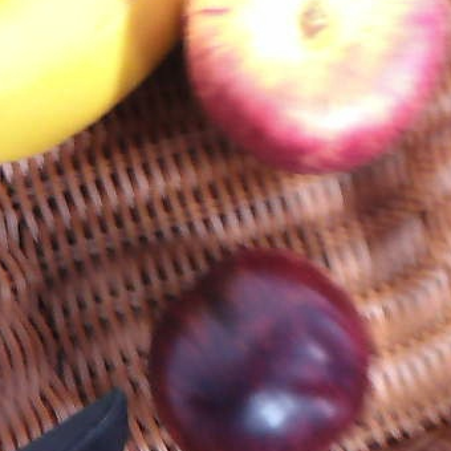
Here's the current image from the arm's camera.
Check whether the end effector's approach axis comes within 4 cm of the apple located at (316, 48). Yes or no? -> no
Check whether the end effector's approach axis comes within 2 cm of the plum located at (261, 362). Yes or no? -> yes
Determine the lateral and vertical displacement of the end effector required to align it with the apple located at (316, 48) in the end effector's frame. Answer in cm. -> Move the gripper 0.4 cm right and 6.8 cm up.
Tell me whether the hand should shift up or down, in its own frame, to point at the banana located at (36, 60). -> The gripper should go up.
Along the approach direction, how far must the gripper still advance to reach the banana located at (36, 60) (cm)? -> That'd be 4.8 cm.
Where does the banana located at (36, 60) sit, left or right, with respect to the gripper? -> Should be left.
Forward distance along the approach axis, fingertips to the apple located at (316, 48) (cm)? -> 4.6 cm in the pointing direction.
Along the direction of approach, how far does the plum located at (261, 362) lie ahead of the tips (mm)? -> Looks like 15 mm.
